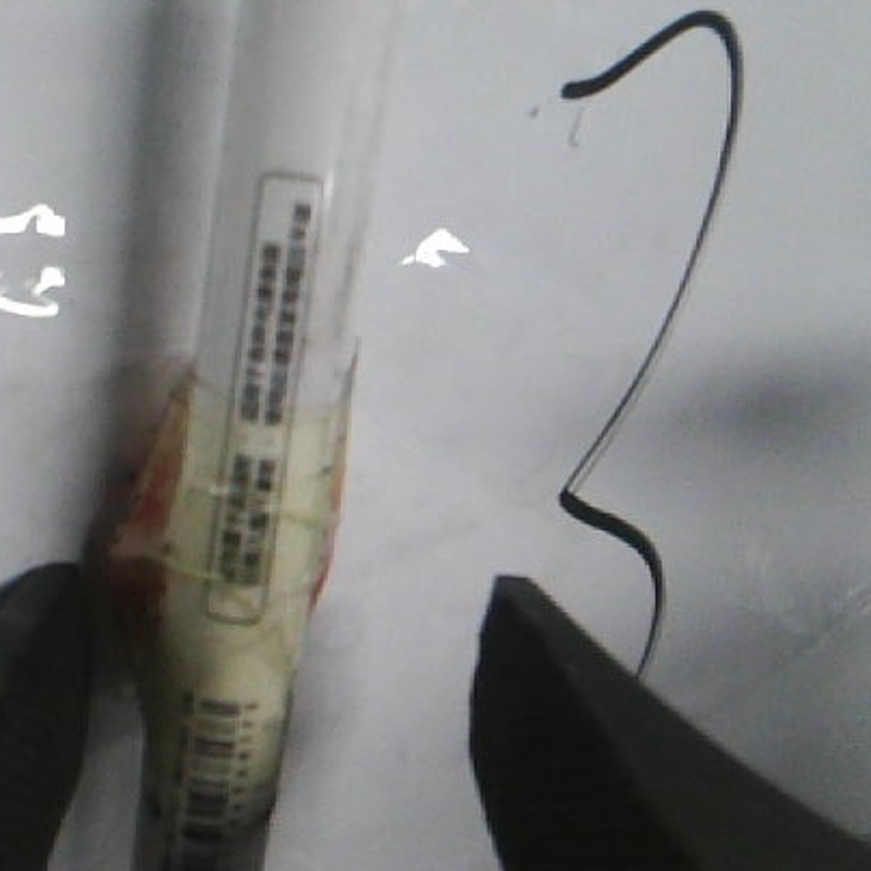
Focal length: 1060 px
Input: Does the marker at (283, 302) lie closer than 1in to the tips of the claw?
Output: no
